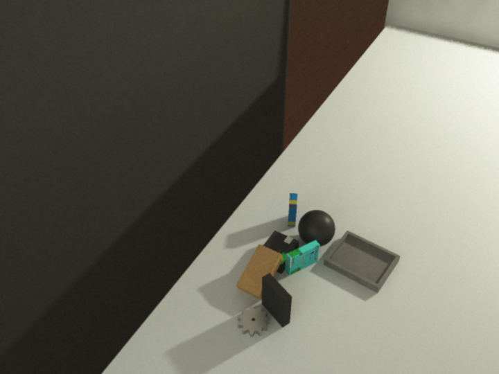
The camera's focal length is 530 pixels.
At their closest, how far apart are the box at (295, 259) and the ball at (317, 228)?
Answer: 0.6 cm
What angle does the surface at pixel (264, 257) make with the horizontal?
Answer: 22 deg
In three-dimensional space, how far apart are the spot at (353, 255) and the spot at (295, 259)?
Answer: 11.7 cm
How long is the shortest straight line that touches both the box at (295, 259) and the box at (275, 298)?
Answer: 6.1 cm
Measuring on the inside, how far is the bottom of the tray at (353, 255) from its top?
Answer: 0.9 cm
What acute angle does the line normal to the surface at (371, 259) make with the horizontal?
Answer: 90 deg
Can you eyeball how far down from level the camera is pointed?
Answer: 43 deg
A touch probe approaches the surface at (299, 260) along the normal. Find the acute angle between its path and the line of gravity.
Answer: 90 deg
